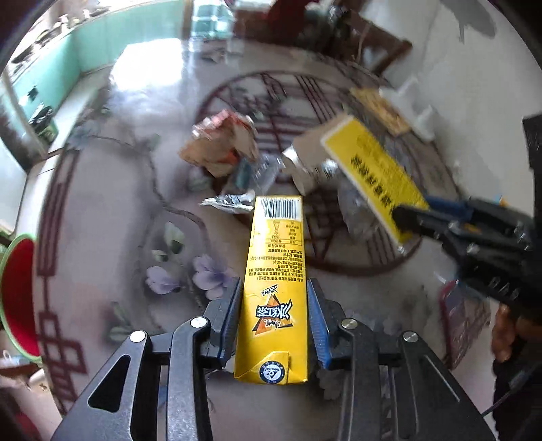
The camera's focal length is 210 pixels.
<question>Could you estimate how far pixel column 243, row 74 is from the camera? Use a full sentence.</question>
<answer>From where the picture was taken, pixel column 243, row 74 is about 0.321 metres away.</answer>
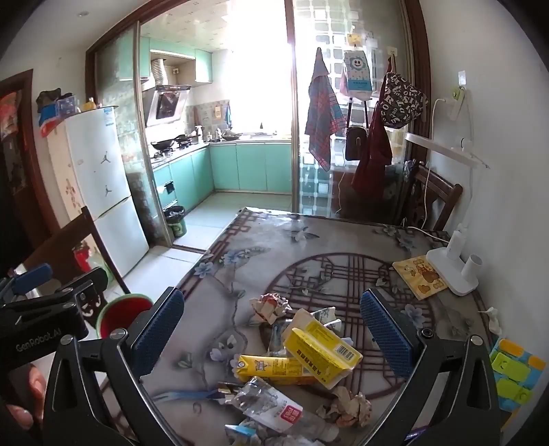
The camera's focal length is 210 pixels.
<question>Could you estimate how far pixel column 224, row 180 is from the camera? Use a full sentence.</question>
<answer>From where the picture was taken, pixel column 224, row 180 is about 3.045 metres away.</answer>
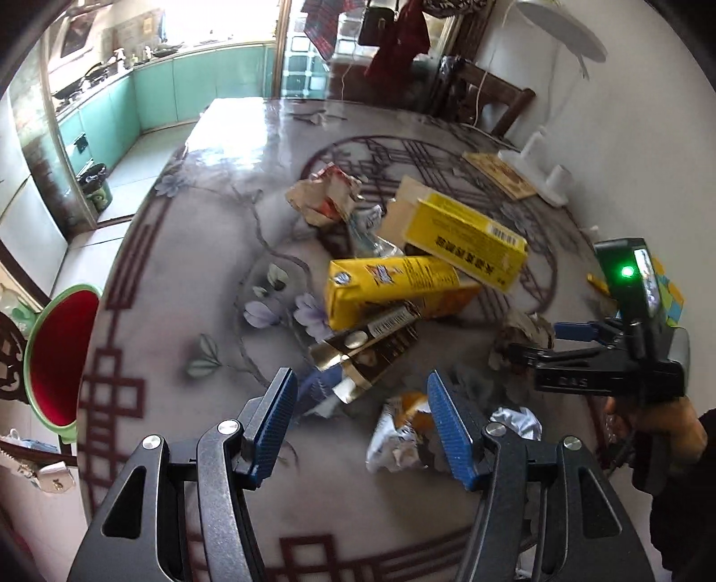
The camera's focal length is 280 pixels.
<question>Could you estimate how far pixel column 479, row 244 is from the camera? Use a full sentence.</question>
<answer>From where the picture was taken, pixel column 479, row 244 is about 0.217 metres away.</answer>
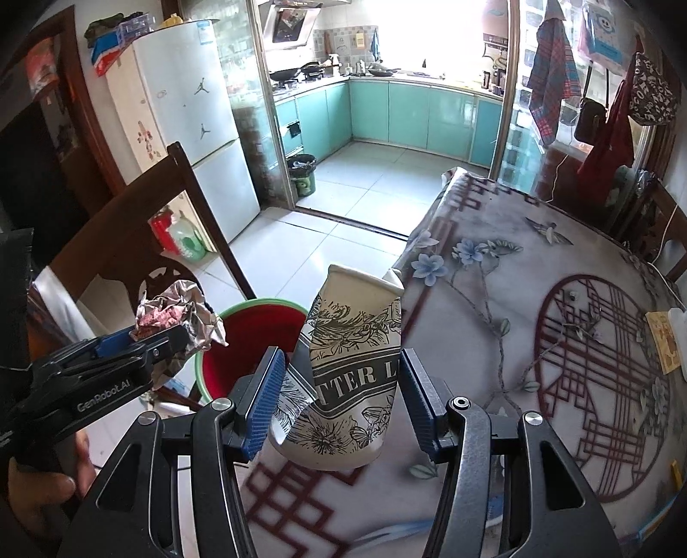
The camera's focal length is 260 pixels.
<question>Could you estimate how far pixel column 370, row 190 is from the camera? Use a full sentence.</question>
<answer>From where the picture was taken, pixel column 370, row 190 is about 1.933 metres away.</answer>
